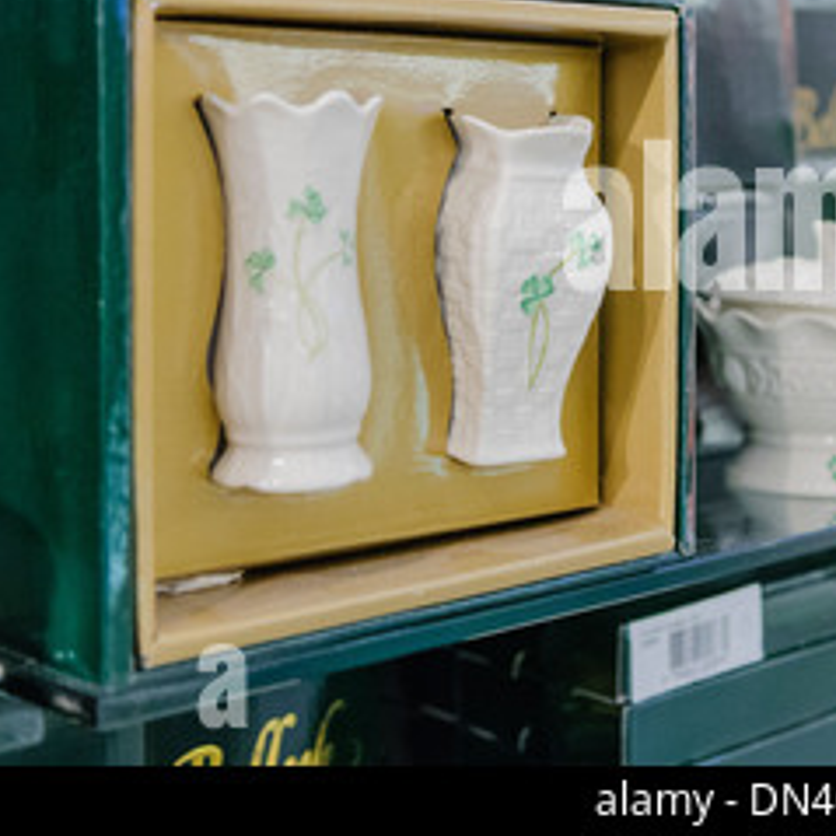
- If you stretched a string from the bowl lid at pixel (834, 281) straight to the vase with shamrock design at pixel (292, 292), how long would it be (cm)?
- 27.6 cm
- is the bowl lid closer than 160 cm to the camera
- yes
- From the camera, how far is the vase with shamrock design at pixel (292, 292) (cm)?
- 86.1 cm
